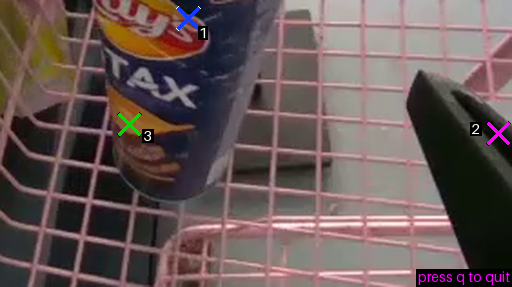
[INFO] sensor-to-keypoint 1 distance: 188 millimetres
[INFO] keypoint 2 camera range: 113 millimetres
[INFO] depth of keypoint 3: 267 millimetres
